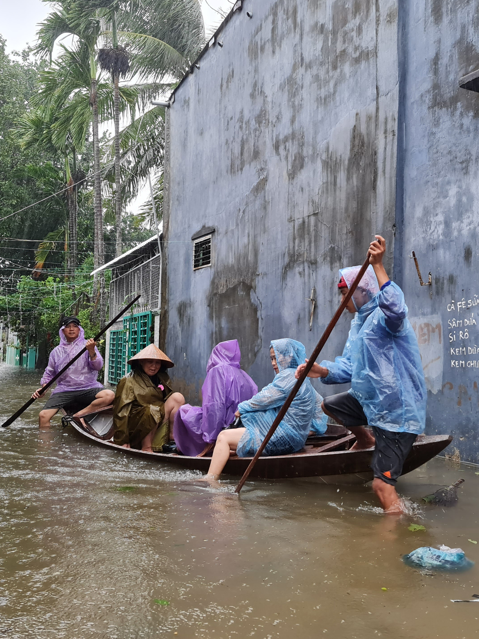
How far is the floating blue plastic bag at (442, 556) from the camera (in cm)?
312.5
